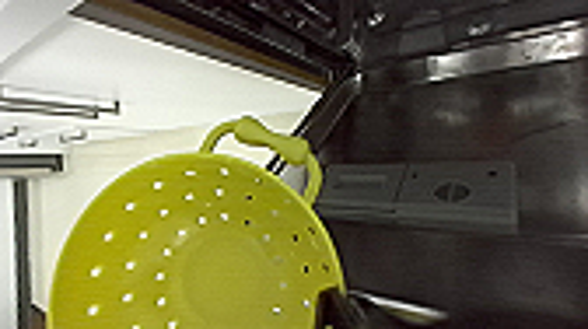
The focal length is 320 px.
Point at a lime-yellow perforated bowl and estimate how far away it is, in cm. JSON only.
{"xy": [197, 250], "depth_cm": 17.7}
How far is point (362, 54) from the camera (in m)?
0.553
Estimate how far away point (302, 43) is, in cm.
61.2
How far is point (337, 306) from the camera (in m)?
0.099
